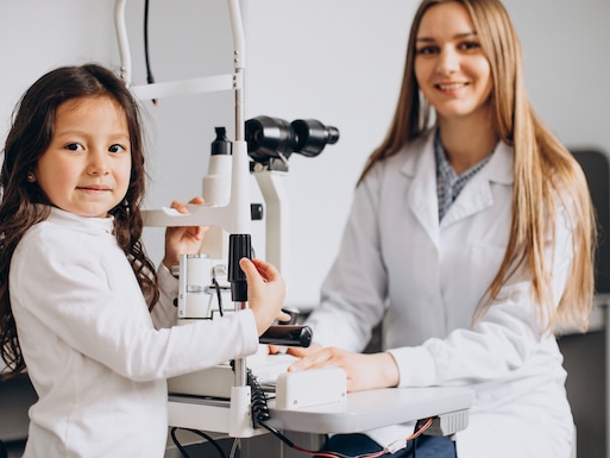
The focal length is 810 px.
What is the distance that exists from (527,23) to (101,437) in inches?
109

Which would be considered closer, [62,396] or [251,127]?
[62,396]

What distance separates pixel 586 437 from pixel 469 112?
65.1 inches

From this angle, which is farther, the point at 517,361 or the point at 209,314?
the point at 517,361

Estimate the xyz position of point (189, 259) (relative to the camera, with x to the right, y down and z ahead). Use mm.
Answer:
(-161, 43, 1122)

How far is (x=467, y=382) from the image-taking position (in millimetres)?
1426

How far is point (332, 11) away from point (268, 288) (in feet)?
6.65

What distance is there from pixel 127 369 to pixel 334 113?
205 cm

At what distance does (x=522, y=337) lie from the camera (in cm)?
146

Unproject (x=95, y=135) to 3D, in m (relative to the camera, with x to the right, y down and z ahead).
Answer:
(-0.28, -0.12, 1.06)

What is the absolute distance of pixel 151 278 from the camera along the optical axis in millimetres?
1257

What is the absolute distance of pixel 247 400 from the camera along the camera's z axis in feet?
3.34

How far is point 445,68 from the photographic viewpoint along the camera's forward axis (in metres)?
1.65

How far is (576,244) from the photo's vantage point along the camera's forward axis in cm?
161

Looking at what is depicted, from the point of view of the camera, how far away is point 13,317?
111 centimetres

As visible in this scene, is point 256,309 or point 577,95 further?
point 577,95

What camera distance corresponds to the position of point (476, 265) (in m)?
1.62

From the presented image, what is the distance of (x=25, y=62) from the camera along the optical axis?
2654 mm

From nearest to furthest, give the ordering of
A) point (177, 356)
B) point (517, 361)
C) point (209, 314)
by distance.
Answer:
point (177, 356)
point (209, 314)
point (517, 361)

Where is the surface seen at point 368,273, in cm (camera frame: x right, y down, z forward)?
(14, 10, 175)

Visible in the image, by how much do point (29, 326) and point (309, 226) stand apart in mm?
1825

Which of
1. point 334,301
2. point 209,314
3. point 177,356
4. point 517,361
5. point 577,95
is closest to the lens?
point 177,356

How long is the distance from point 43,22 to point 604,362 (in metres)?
2.29
